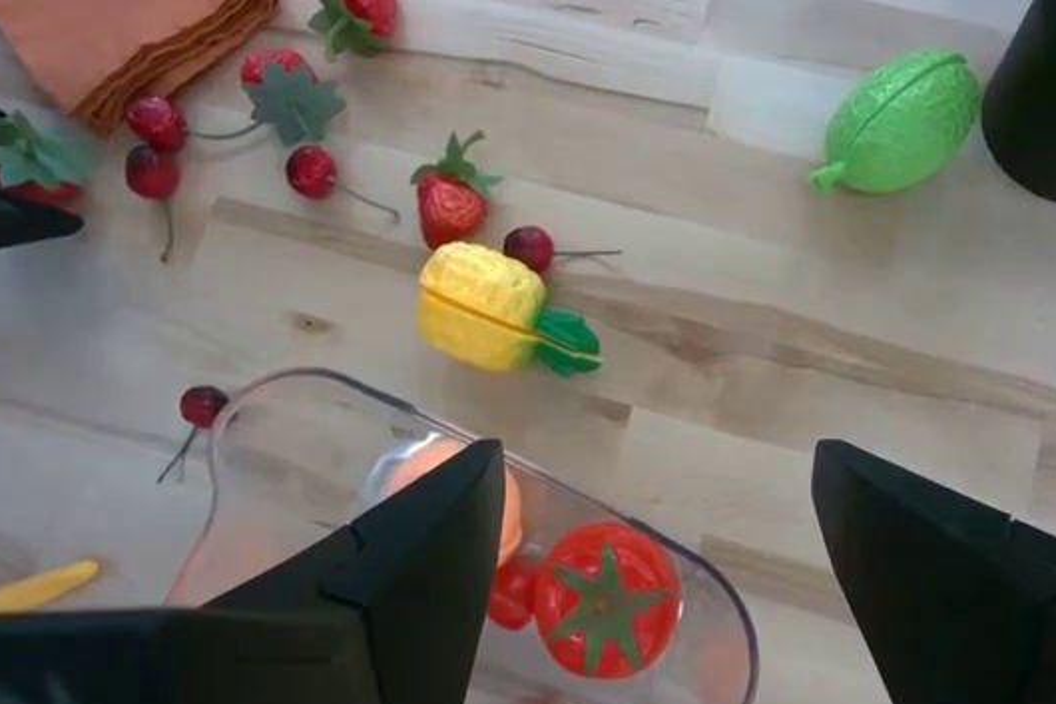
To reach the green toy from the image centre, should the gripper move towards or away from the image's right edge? towards
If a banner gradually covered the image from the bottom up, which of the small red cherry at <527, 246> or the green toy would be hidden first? the small red cherry
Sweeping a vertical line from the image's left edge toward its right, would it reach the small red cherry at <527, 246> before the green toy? yes
